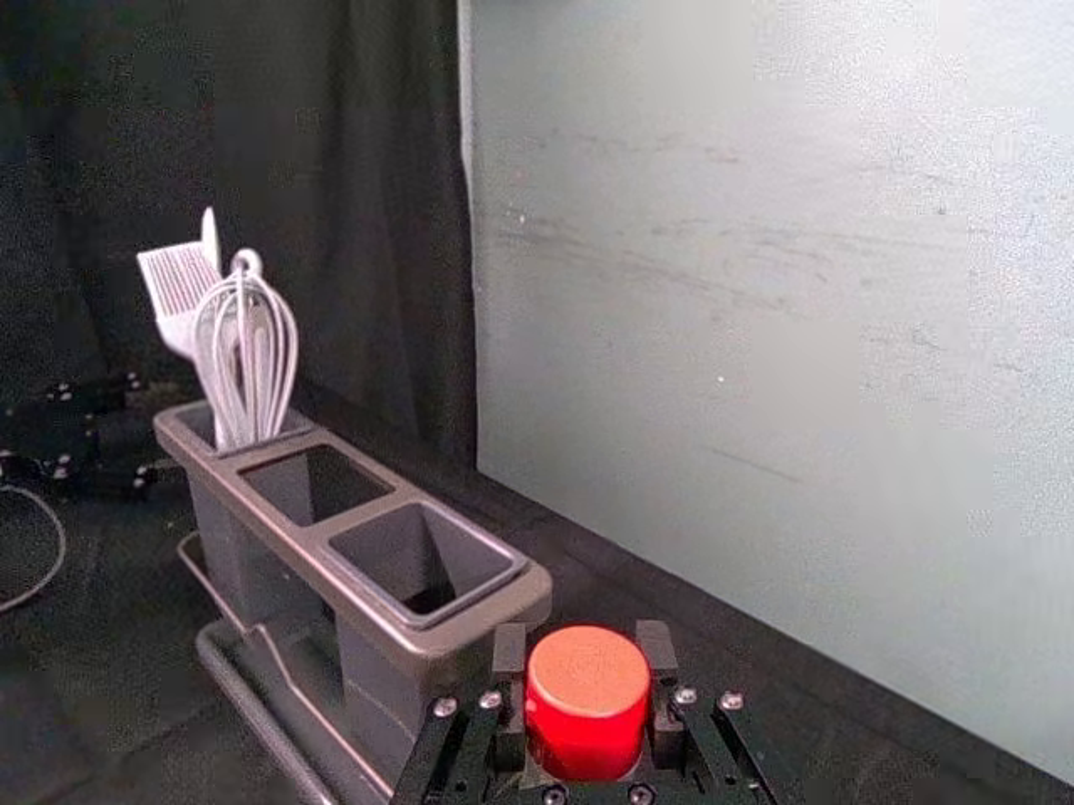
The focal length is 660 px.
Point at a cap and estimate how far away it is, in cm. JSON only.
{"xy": [588, 695], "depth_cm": 13.6}
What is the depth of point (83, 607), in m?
0.437
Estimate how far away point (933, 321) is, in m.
0.593
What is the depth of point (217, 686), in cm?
38.3
